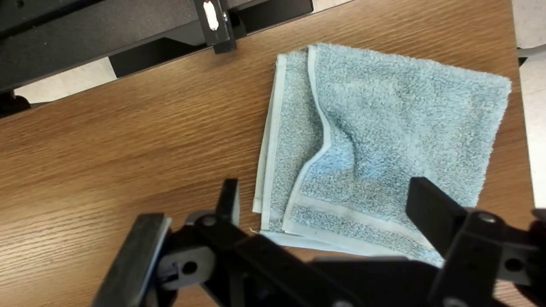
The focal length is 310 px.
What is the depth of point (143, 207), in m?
0.29
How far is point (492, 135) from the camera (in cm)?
24.5
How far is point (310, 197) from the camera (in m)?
0.27
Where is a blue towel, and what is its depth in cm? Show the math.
Location: (413, 115)
Edge pixels: (263, 137), (485, 173)
Span in pixels = √((485 - 263)² + (173 - 137)²) = 225 px
Actual span ≈ 18.2 cm
Depth = focal length · actual span / span in pixels = 310 · 18.2 / 225 = 25.1 cm
